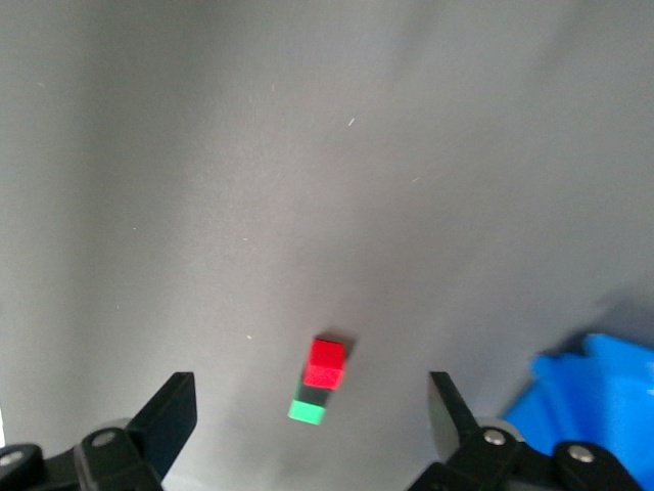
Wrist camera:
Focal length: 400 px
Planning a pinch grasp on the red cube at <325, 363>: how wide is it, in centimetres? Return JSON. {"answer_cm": 3.8}
